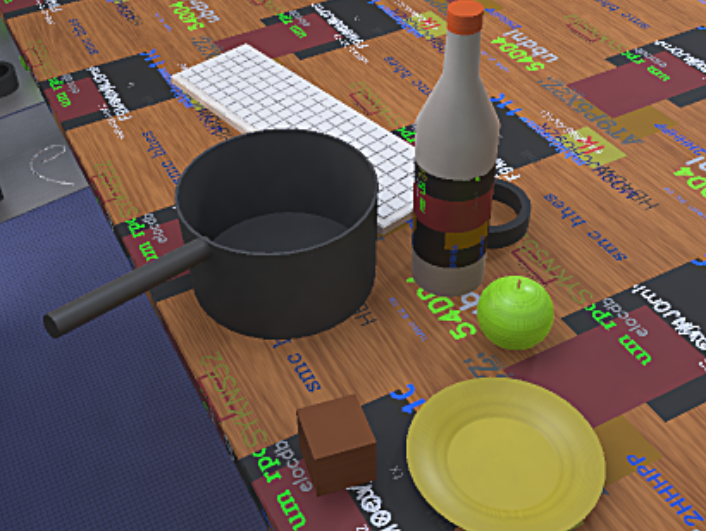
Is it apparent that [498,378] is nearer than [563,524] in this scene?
No

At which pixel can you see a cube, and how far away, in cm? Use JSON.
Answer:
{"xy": [336, 445], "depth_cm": 73.9}

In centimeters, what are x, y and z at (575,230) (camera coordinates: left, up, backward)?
(-24.2, 3.9, -100.6)

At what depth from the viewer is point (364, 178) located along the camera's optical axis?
0.932 metres

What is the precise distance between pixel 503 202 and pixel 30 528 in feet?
3.868

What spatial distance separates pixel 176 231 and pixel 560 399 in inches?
17.93

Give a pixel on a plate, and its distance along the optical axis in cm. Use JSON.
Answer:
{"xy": [505, 459], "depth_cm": 78.6}

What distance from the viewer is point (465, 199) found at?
847mm

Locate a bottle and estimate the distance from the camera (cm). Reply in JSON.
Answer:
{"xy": [455, 164], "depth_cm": 82.0}

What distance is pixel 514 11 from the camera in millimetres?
1374

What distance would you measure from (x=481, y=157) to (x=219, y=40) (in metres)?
0.645

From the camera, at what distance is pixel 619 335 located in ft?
2.931

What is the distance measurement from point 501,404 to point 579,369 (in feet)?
0.300

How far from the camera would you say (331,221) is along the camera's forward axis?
1017mm

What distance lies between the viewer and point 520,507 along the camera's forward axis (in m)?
0.753

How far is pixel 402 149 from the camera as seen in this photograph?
1.093 metres

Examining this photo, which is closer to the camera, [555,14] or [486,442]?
[486,442]

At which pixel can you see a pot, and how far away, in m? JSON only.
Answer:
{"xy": [262, 214], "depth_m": 1.026}

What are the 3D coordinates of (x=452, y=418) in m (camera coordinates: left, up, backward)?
(-0.086, -0.133, -0.812)

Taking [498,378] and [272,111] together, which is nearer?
[498,378]

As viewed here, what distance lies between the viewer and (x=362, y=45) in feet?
4.297
